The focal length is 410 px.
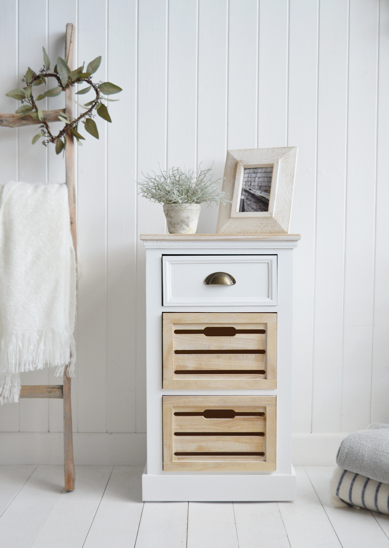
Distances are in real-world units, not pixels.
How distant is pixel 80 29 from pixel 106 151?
452 millimetres

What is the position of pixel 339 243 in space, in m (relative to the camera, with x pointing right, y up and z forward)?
(0.55, 0.12, 1.56)

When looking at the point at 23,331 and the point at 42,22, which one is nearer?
the point at 23,331

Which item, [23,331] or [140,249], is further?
[140,249]

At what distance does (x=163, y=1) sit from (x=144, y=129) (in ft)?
1.53

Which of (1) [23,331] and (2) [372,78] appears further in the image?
(2) [372,78]

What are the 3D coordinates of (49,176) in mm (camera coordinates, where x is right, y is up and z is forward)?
(-548, 366, 1556)

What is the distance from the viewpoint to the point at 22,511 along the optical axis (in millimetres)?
1226

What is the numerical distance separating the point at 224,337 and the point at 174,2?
1232 millimetres

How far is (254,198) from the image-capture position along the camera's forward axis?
4.81ft

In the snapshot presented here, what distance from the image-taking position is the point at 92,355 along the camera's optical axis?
1.58 metres

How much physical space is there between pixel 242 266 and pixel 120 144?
2.28 ft

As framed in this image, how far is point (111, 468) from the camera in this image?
153 centimetres

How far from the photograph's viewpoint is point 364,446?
1.20 metres

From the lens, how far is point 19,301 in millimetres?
1290

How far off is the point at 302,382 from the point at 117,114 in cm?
123

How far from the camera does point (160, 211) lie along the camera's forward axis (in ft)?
5.08

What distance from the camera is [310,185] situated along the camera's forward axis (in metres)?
1.55

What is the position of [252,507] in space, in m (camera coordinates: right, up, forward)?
(0.17, -0.70, 1.24)

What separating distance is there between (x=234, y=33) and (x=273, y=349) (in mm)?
1151

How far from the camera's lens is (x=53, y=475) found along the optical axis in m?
1.47
